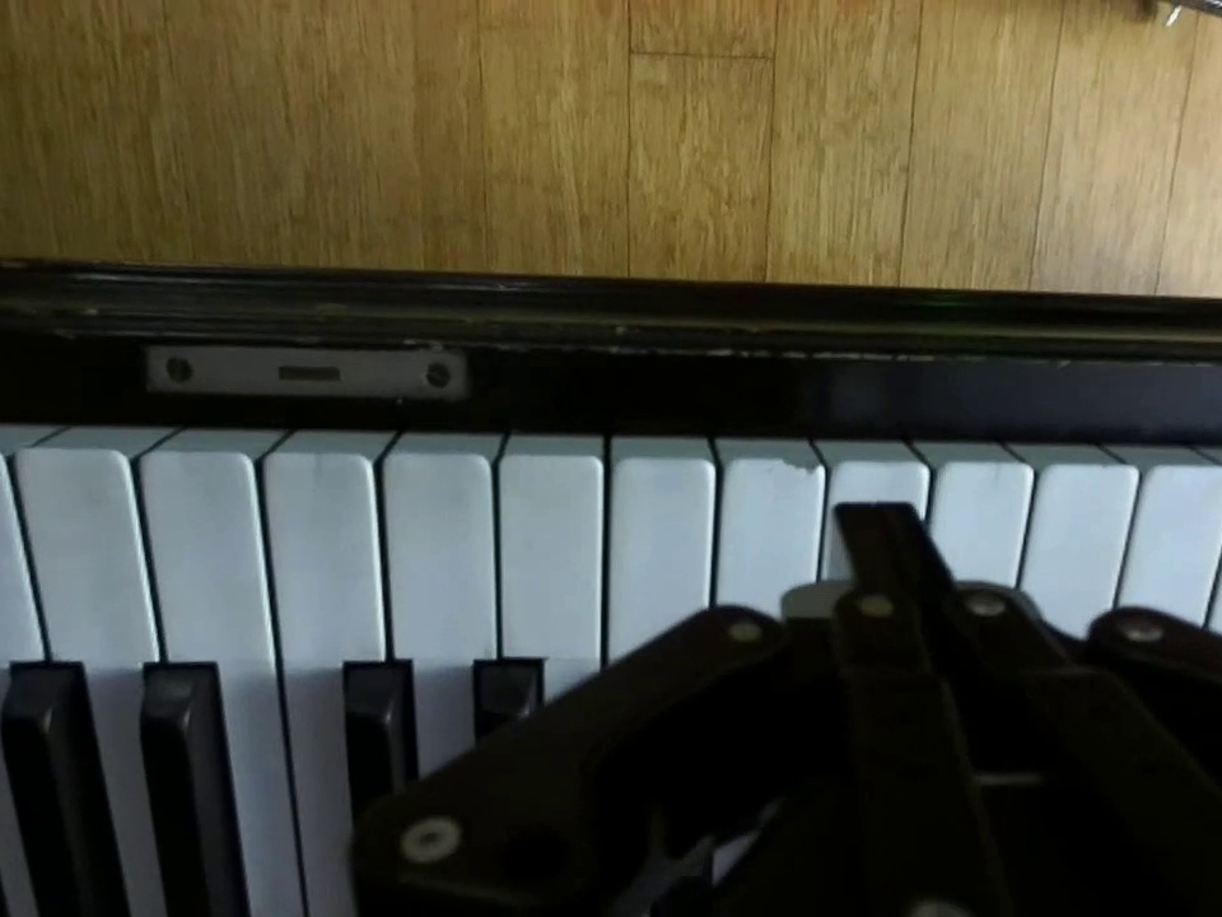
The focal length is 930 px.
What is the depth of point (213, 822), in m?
0.21
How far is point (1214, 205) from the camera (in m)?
0.95
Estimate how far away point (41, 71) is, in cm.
80.3
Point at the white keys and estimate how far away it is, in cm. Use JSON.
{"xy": [660, 548], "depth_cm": 20.4}
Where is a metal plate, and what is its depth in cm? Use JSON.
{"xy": [308, 372], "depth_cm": 20.5}
